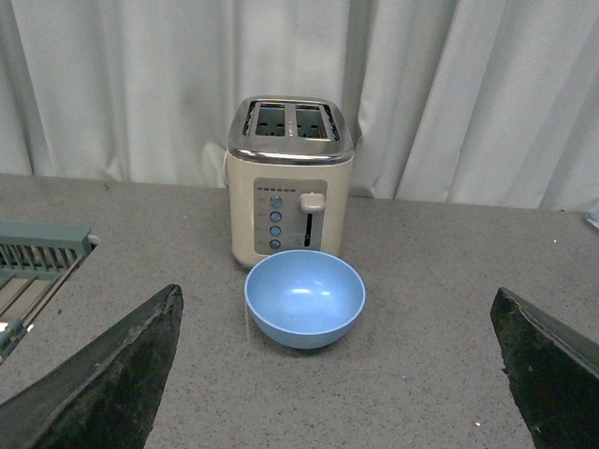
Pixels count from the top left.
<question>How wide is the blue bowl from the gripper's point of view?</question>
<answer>In reality, the blue bowl is 13.1 centimetres wide.</answer>
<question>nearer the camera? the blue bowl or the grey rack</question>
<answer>From the camera's viewpoint, the closer of the blue bowl and the grey rack is the blue bowl.</answer>
